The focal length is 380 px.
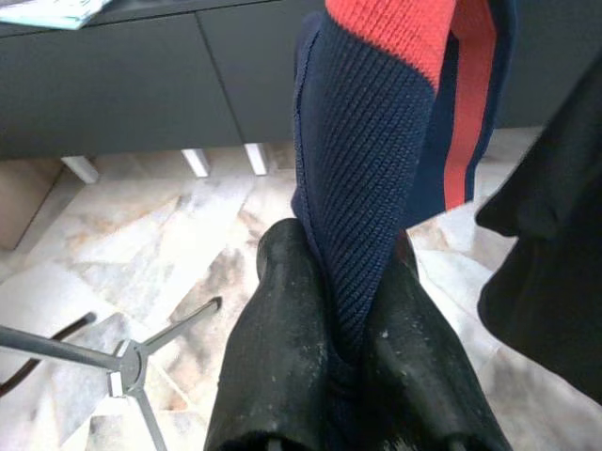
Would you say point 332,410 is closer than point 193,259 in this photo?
Yes

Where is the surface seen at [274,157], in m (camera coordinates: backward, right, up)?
(-1.156, -0.078, 0.219)

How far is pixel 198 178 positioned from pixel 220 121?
1.066ft

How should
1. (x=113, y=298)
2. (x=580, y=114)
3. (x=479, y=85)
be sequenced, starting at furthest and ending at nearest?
(x=113, y=298)
(x=580, y=114)
(x=479, y=85)

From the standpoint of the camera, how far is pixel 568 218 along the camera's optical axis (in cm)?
35.2

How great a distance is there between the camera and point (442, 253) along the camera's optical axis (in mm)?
901

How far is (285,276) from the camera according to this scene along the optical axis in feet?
0.21

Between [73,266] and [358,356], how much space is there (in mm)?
1213

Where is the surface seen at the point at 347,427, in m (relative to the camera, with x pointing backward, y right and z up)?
(-0.065, 0.008, -0.034)

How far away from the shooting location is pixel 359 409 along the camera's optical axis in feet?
0.21

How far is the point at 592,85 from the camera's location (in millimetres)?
274

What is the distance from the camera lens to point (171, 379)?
2.762ft

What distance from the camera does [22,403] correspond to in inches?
34.51

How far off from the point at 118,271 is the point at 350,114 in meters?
1.11

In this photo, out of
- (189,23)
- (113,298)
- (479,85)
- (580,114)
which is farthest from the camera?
(113,298)

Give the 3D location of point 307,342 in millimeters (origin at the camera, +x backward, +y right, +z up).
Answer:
(-55, 1, -17)

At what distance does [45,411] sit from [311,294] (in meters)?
1.07

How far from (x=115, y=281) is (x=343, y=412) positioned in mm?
1090

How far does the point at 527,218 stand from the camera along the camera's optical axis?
0.37 metres

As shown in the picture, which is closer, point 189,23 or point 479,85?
point 479,85

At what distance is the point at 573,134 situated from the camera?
11.84 inches

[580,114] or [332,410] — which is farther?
[580,114]

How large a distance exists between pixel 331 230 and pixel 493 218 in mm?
409
